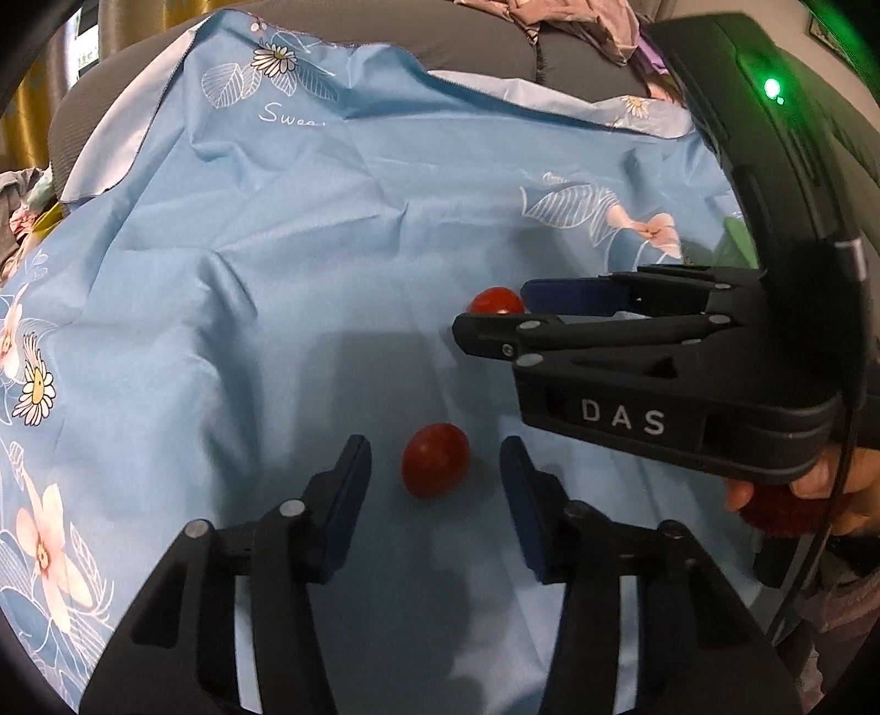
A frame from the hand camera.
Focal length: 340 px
Relative to the small round red fruit near (x=435, y=462), where is the blue flowered cloth near (x=289, y=229) along the camera's left/right, up/down and forward/back axes?
[1] right 7.9 cm, then up 10.6 cm, then forward 4.1 cm [2] left 7.9 cm, then up 10.6 cm, then forward 4.1 cm [3] right 7.9 cm, then down 10.6 cm, then forward 4.1 cm [4] left 7.9 cm, then down 10.6 cm, then forward 4.1 cm
[2] left 7.9 cm, then up 10.6 cm, then forward 4.1 cm
Is the width of the small round red fruit near (x=435, y=462) smaller than 4 cm?
[1] Yes [2] No
[1] Yes
